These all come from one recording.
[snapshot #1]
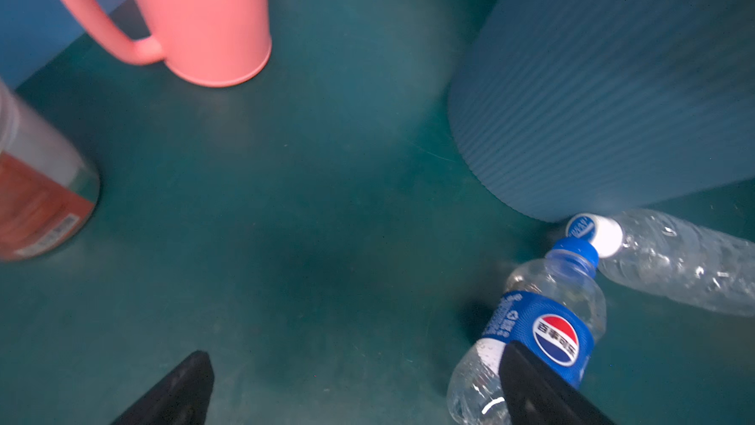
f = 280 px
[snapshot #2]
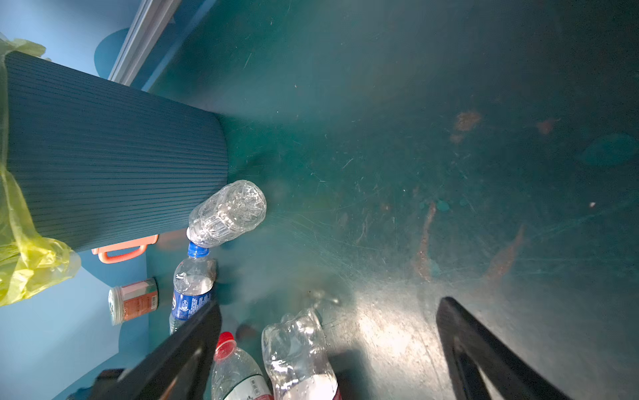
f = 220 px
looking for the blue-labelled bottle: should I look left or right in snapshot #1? right
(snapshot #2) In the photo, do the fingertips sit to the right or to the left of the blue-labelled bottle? right
